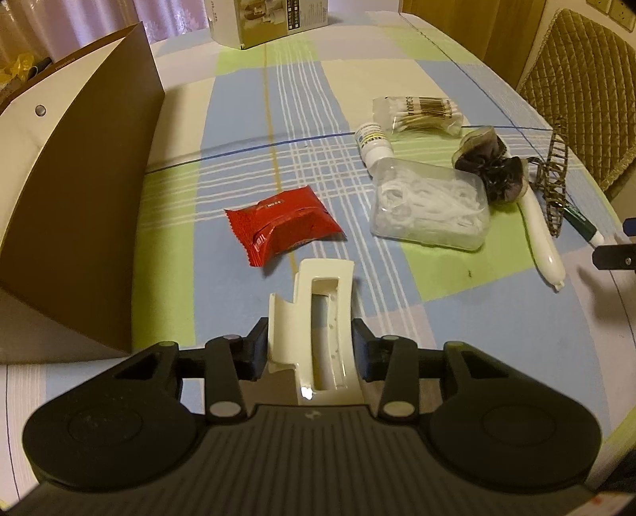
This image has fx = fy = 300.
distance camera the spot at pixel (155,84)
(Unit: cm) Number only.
28

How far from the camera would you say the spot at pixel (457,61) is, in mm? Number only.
372

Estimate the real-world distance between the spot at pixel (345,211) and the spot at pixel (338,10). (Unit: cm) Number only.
58

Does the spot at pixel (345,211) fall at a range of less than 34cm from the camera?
yes

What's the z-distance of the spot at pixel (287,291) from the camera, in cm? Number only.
19

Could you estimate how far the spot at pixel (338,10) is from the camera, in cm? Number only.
49

